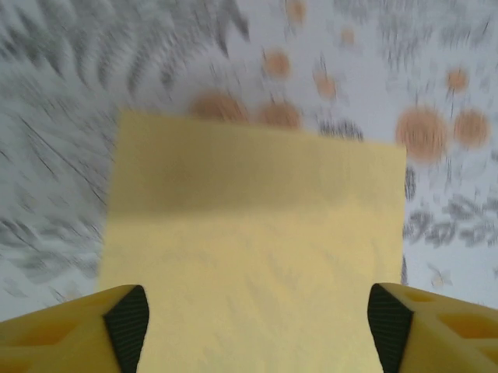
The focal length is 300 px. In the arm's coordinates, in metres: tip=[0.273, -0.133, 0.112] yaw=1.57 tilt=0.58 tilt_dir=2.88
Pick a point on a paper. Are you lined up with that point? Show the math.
Paper: at (257, 233)
Going straight down, the gripper lands at: (229, 258)
Gap right in the picture ≈ 0.018 m
Gap up in the picture ≈ 0.016 m
Picture right, in the arm's axes = (cos(yaw), sin(yaw)) = (cos(1.57), sin(1.57)) = (0.001, 1.000)
Picture up, in the arm's axes = (-sin(yaw), cos(yaw)) = (-1.000, 0.001)
Move = gap right * picture right + gap up * picture up = 0.018 * (0.001, 1.000) + 0.016 * (-1.000, 0.001) = (-0.016, 0.018) m
Target = tip + move = (0.273, -0.133) + (-0.016, 0.018) = (0.257, -0.115) m
Length of the move = sqrt((-0.016)^2 + 0.018^2) = 0.024 m
Lined up (within 0.02 m)? 0.024 >= 0.02, so no
